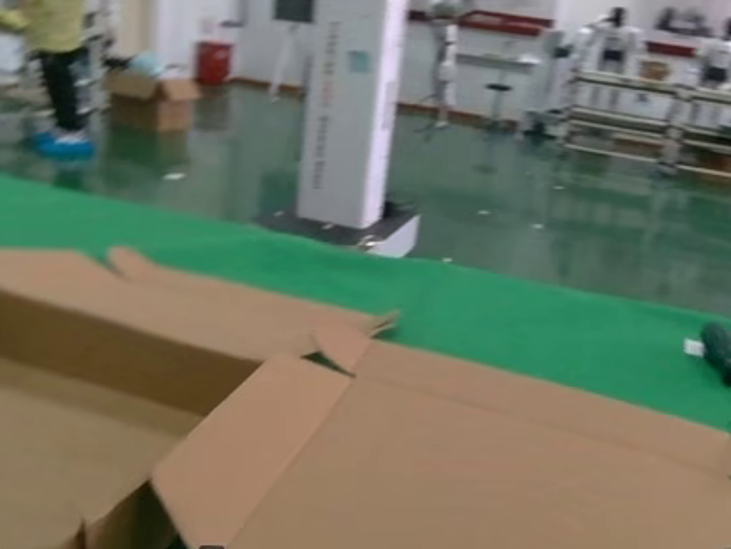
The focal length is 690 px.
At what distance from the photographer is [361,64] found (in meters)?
2.456

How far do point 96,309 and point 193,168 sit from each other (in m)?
4.088

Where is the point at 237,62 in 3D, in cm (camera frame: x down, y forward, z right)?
(-216.2, 716.9, -129.7)

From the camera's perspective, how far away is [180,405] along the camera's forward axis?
483 millimetres

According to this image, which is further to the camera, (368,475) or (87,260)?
(87,260)

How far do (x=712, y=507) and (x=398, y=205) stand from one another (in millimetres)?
2708

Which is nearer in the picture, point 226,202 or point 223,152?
point 226,202

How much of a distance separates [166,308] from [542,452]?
1.140 ft

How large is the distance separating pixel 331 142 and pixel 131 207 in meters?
1.725

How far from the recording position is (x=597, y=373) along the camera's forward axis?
0.603m

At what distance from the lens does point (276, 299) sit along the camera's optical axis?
673 millimetres

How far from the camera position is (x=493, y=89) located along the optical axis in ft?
20.454

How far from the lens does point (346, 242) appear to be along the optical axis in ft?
8.155

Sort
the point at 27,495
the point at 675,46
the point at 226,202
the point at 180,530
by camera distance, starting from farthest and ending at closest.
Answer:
1. the point at 675,46
2. the point at 226,202
3. the point at 27,495
4. the point at 180,530

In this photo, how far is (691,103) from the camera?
5.584m

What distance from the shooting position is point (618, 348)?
65.3 centimetres

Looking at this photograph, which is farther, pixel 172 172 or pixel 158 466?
pixel 172 172

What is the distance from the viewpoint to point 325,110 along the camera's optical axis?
254.1 centimetres

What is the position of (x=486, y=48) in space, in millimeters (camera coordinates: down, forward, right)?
(-2105, 6380, 1128)

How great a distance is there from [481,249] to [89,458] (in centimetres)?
311.4

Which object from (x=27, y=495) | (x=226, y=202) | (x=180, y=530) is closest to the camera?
(x=180, y=530)

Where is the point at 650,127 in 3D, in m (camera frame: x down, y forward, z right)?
(-1.260, 5.769, 2.446)

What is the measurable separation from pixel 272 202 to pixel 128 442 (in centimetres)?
355.2
